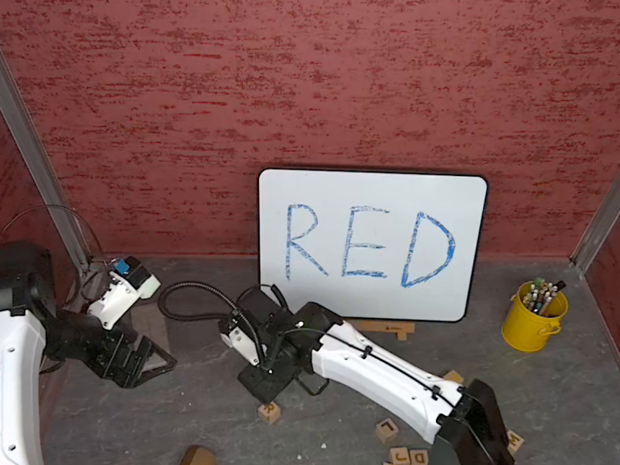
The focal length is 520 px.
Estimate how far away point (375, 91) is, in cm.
94.1
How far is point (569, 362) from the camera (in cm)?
105.7
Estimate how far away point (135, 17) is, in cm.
84.8
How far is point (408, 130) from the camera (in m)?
1.004
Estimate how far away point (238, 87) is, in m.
0.940
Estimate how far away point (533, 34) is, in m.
0.867
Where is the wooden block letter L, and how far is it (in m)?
(386, 430), 0.928 m
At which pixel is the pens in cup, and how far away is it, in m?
(540, 294), 0.944 m
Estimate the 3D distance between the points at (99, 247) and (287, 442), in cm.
67.9
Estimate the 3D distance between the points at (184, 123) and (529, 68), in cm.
63.0
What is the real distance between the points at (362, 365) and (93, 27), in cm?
72.0
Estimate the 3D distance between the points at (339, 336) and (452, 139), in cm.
57.1
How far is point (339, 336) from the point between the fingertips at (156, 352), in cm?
27.6
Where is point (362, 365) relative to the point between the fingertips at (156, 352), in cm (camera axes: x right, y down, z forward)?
28.1, 0.4, -12.5
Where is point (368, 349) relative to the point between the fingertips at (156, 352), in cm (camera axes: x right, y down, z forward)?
28.9, -1.4, -11.5
